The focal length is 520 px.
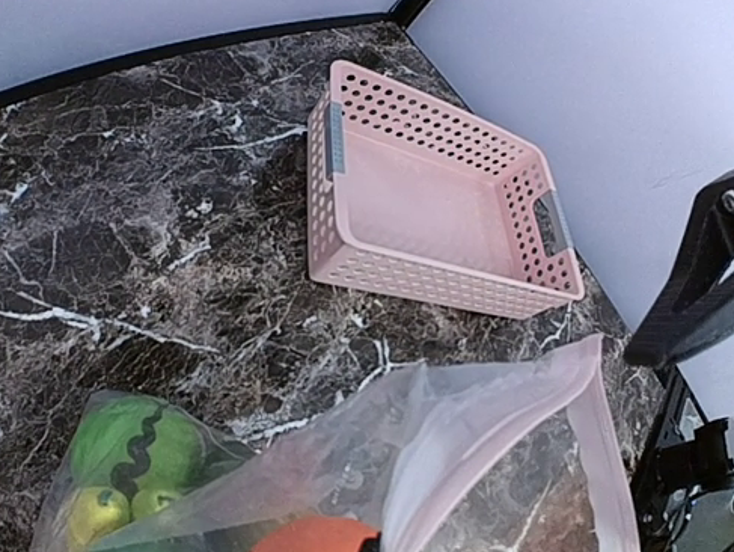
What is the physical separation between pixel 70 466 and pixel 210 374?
4.97 inches

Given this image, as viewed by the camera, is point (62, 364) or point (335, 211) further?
point (335, 211)

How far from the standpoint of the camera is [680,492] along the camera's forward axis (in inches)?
22.44

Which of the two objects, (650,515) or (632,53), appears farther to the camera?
(632,53)

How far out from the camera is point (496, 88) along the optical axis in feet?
2.451

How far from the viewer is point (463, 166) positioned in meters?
0.617

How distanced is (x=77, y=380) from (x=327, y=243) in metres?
0.216

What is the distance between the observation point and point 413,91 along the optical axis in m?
0.507

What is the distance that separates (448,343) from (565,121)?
415 millimetres

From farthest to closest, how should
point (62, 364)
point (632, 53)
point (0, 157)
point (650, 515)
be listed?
point (632, 53), point (650, 515), point (0, 157), point (62, 364)

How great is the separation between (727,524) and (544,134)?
0.722 metres

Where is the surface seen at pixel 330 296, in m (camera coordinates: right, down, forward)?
(-0.031, 0.018, 0.450)

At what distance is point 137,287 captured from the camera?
36.1 cm

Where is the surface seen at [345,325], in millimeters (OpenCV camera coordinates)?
(-18, 42, 446)

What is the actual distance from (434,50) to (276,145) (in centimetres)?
42.5

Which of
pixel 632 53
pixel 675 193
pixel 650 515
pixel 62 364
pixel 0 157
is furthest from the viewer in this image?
pixel 675 193

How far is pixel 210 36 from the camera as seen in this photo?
1.703 ft

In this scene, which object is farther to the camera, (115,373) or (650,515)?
(650,515)

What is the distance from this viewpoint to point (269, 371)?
0.390 m

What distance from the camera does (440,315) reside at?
509 mm

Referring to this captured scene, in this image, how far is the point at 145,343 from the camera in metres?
0.347

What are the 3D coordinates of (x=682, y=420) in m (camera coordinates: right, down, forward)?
(0.494, 0.225, 0.687)

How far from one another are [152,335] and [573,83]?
2.086ft
